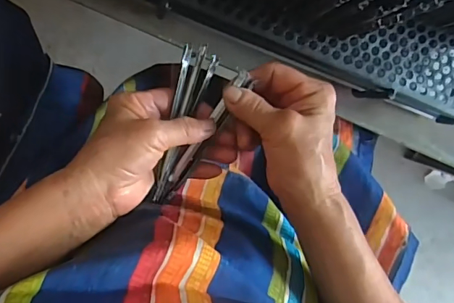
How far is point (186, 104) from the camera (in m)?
0.35
